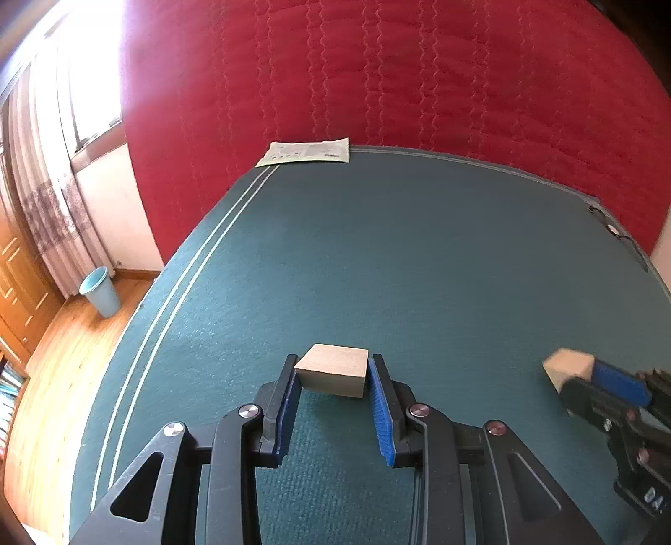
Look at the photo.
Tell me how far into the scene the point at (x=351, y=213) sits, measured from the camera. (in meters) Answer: About 0.250 m.
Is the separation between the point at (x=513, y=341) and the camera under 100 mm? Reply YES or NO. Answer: NO.
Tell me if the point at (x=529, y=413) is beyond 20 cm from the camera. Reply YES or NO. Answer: NO.
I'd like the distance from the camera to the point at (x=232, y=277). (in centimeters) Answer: About 19.3 cm.
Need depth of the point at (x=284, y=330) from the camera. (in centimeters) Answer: About 15.8 cm.
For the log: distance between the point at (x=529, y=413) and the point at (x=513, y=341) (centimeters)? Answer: About 5.2 cm.
